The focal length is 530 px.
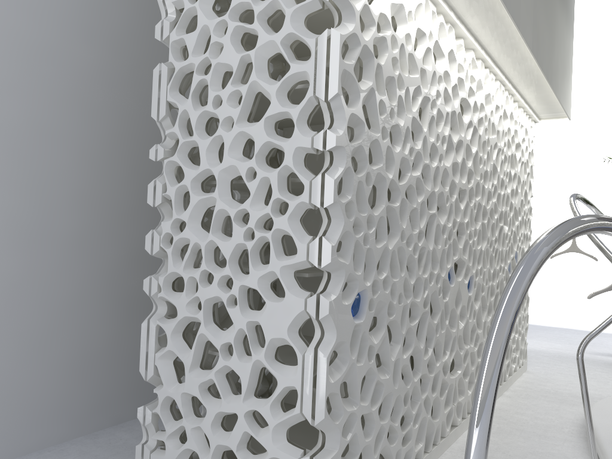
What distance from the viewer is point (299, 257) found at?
99.2 inches

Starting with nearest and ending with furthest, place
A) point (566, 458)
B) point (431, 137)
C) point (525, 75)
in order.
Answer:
1. point (431, 137)
2. point (566, 458)
3. point (525, 75)

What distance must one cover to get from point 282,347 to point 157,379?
749 mm

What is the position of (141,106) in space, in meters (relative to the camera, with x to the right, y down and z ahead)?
(-1.34, -1.00, 4.31)

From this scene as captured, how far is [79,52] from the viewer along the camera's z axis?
3832 mm

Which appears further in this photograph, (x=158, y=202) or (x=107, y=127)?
(x=107, y=127)

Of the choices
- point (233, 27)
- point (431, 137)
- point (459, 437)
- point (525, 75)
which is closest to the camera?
point (233, 27)

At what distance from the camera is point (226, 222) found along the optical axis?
290cm

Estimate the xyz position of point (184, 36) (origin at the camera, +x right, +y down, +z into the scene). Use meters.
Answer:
(-0.68, -1.09, 2.99)

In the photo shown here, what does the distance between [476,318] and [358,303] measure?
2.42 meters

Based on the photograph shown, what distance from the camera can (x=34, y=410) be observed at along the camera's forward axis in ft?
11.9

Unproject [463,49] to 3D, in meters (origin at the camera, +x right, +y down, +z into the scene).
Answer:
(1.21, -1.38, 4.06)

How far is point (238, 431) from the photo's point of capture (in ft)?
8.80

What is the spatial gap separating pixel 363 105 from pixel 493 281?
9.74 feet

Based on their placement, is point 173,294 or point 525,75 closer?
point 173,294

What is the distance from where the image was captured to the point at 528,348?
809 cm

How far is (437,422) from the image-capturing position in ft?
12.4

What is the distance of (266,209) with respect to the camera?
264 centimetres

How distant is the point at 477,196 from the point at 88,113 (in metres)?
3.20

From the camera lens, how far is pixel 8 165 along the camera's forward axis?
343 cm

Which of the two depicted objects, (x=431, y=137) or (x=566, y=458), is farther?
(x=566, y=458)

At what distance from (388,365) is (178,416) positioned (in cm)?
125

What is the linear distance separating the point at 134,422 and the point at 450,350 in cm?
256
